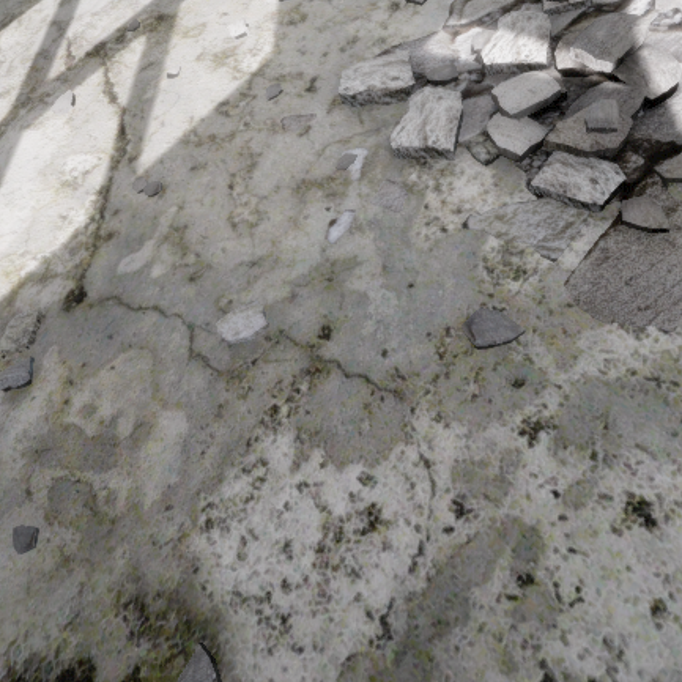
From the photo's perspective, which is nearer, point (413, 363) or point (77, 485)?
point (413, 363)

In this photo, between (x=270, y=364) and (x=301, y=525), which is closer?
(x=301, y=525)

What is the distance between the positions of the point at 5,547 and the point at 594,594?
77.5 inches

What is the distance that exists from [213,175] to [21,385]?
1.24m

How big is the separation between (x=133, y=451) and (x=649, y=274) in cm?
195

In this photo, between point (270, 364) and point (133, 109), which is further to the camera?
point (133, 109)

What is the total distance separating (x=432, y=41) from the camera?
95.9 inches

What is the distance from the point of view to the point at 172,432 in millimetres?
1953

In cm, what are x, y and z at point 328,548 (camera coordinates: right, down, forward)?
(-3, 63, 160)

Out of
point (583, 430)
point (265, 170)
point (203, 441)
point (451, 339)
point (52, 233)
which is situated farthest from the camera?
point (52, 233)

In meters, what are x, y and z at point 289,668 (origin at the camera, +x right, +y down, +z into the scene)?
(-0.14, 0.92, 1.50)

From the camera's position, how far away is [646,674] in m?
1.22

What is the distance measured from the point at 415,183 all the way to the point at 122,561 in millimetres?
1768

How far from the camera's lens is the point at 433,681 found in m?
1.37

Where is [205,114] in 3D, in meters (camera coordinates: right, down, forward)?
(-0.72, -1.23, 2.74)

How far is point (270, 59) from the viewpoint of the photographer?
2.79 meters

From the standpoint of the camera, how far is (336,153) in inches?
91.1

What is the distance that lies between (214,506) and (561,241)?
1.53 m

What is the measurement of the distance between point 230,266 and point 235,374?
0.51 metres

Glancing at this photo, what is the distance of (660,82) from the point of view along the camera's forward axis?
1830 mm

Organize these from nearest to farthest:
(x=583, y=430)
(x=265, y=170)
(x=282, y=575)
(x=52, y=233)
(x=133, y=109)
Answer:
1. (x=583, y=430)
2. (x=282, y=575)
3. (x=265, y=170)
4. (x=52, y=233)
5. (x=133, y=109)

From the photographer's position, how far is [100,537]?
6.12 ft

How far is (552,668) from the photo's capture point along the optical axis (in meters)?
1.29
